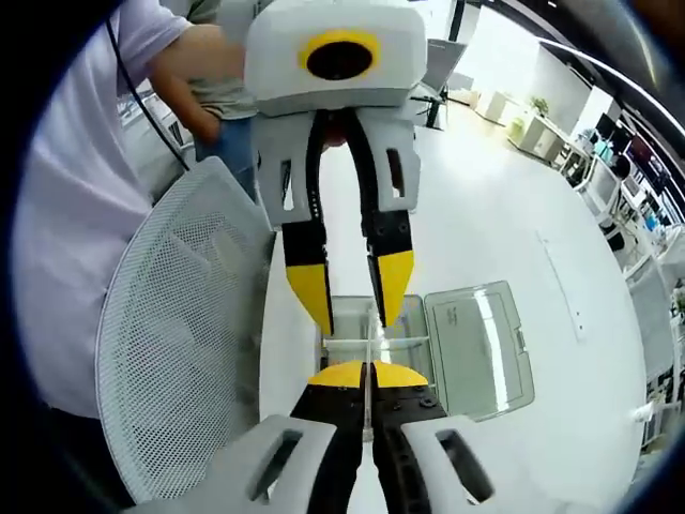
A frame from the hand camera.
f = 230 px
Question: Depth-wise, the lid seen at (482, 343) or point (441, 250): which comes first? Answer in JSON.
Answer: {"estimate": "lid seen at (482, 343)"}

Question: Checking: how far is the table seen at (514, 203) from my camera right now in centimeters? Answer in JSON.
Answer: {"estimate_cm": 47.9}

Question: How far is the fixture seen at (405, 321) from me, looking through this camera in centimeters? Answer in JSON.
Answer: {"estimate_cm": 26.0}

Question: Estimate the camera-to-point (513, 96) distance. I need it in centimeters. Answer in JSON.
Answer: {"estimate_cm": 256.5}

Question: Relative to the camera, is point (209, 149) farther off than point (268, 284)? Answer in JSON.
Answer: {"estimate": true}

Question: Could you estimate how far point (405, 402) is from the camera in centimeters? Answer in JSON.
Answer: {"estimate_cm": 7.0}

